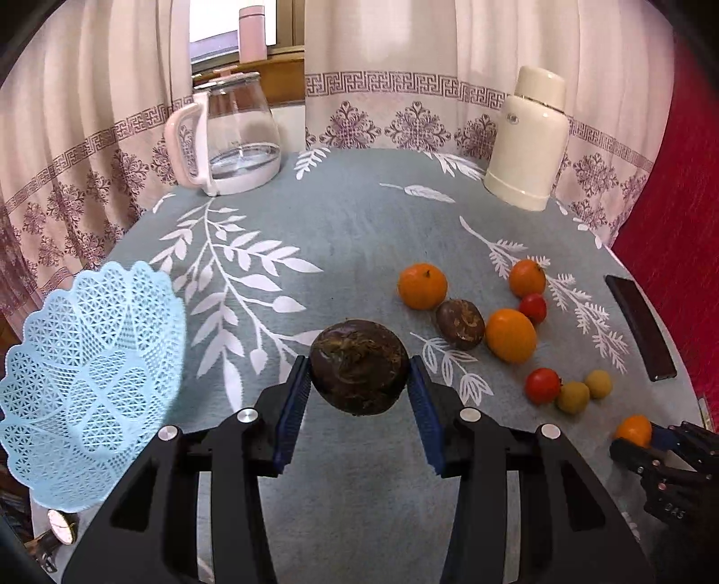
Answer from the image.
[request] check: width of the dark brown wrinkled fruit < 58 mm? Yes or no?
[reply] Yes.
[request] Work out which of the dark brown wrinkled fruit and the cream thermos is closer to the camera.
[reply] The dark brown wrinkled fruit.
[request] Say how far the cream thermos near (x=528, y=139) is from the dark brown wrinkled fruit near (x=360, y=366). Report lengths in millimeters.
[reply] 424 mm.
